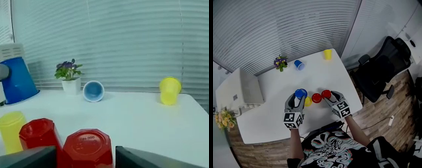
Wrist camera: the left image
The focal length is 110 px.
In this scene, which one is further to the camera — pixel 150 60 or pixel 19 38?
pixel 19 38

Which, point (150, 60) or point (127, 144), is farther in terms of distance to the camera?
point (150, 60)

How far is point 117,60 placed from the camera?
476 millimetres

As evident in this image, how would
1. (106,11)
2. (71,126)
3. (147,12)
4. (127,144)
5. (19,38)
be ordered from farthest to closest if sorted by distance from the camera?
(19,38), (106,11), (147,12), (71,126), (127,144)

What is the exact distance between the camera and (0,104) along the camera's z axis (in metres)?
0.374

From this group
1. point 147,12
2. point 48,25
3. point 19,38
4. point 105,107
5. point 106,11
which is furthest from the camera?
point 19,38

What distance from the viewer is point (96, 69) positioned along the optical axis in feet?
1.678

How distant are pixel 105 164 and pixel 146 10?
0.490 metres

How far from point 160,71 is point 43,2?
0.666 metres

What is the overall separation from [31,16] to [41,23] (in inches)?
3.71

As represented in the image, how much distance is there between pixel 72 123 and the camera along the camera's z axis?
0.265 metres

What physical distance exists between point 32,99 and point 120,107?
0.382m

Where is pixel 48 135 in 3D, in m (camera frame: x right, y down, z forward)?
(-0.062, 0.058, 0.112)

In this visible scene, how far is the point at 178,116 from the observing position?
26.4 centimetres

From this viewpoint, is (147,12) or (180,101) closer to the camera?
(180,101)

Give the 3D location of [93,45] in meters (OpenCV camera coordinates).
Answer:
(-0.047, -0.168, 0.488)

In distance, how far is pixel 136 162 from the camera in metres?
0.065

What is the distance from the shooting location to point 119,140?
20.5cm

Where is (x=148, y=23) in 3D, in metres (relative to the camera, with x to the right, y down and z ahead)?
(0.173, -0.229, 0.404)

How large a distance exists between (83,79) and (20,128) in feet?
1.350

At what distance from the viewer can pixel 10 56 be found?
421 millimetres

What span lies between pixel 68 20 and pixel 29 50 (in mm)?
318

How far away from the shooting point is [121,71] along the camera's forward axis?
1.583 ft
